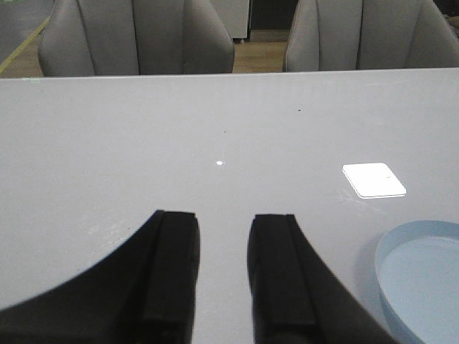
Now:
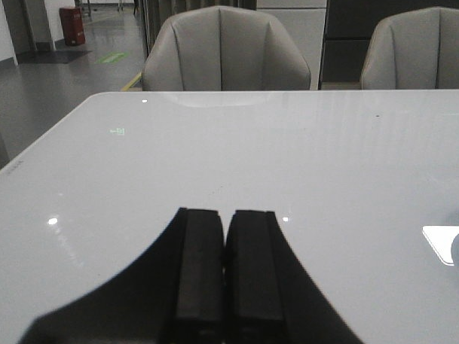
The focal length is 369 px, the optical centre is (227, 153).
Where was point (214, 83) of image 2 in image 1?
[129, 58]
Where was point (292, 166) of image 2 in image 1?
[211, 192]
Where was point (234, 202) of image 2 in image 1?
hidden
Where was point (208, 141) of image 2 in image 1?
[117, 158]
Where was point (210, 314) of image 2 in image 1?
on the gripper
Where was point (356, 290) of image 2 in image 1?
out of view
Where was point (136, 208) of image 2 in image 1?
[26, 276]
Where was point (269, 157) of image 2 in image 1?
[186, 179]
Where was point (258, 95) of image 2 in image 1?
[177, 83]
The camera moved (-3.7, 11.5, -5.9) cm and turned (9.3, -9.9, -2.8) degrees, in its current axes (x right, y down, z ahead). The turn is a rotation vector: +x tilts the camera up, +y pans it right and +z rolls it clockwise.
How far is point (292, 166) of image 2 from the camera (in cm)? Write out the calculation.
In image 1: (211, 192)
Lens distortion: small
Without the rotation = (211, 192) rotated by (-9.3, 9.9, 2.8) degrees = (272, 256)
Parallax in y = 256 − 166 = 90 px
Pixels from centre = 256 − 153 = 103 px
Depth = (focal length × move down − pixels from centre × move ahead) ÷ parallax = (369 × 11.5 − 103 × (-5.9)) ÷ 90 = (4243.5 − (-607.7)) ÷ 90 = 4851.2 ÷ 90 = 53.9 cm
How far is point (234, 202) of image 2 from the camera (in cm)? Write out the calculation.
In image 1: hidden, so can't triangulate
Depth ≈ 46.0 cm
